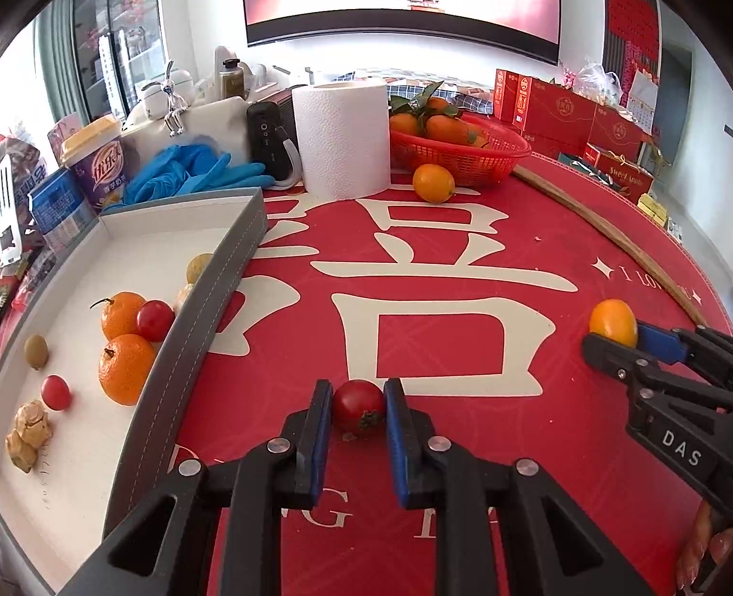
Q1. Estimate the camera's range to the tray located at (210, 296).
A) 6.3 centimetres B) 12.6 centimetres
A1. B

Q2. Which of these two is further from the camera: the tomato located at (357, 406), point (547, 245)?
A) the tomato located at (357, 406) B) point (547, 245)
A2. B

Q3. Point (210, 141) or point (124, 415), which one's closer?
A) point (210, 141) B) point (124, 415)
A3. B

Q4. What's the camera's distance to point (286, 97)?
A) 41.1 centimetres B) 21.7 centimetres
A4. B

